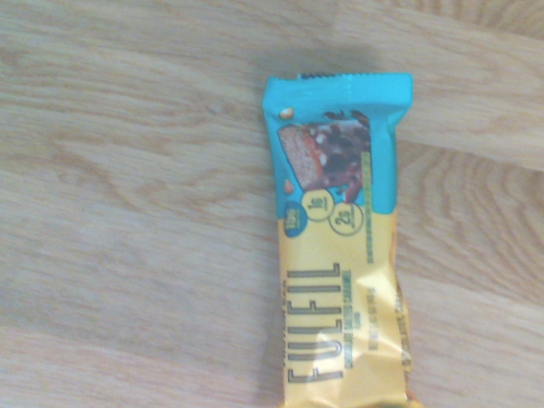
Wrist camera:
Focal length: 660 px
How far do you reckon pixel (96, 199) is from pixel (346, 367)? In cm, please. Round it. Approx. 11 cm
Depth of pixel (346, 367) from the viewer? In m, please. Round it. Approx. 0.23 m
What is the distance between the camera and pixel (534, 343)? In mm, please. Approx. 249 mm
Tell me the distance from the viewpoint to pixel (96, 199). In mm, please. Approx. 251 mm
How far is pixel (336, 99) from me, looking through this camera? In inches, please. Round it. Approx. 10 in
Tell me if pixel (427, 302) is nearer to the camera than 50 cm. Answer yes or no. Yes
